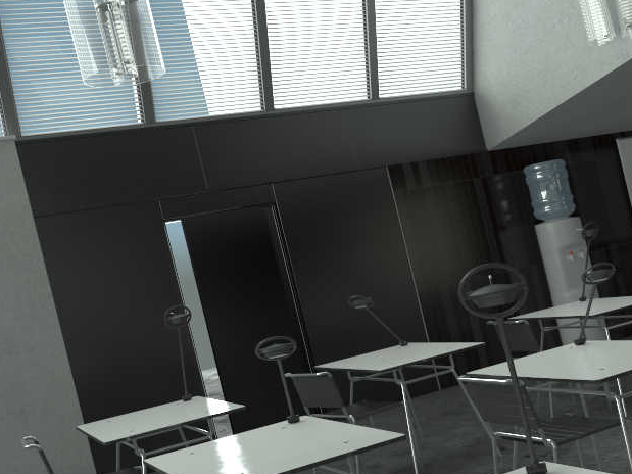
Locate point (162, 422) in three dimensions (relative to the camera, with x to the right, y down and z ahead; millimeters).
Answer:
(-753, 914, 4479)

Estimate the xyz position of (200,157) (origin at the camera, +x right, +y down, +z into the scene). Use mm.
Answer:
(-893, -613, 7125)

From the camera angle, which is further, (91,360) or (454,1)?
(454,1)

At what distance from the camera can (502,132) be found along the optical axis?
314 inches

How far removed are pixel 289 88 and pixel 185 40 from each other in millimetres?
932

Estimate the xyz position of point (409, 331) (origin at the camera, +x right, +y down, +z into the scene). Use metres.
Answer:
(0.80, 0.81, 7.69)

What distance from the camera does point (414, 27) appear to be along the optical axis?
787 centimetres

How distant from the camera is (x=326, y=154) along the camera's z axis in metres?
7.56

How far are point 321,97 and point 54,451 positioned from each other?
11.5ft

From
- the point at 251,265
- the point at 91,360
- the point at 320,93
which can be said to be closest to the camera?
the point at 91,360

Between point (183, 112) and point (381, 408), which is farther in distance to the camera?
point (183, 112)

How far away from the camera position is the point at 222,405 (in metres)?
4.68

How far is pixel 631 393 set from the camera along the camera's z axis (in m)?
3.50

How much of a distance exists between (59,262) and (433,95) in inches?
140

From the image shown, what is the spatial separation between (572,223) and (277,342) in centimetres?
284

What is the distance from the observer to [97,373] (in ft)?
21.7

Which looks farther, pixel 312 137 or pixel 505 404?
pixel 312 137

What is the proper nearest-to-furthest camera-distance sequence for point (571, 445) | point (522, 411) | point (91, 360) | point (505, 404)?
1. point (522, 411)
2. point (505, 404)
3. point (571, 445)
4. point (91, 360)

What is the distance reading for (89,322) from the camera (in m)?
6.64

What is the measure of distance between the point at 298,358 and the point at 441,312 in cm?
138

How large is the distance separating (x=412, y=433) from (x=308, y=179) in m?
2.90

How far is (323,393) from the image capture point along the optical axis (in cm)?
498

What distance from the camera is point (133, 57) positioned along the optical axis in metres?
3.96
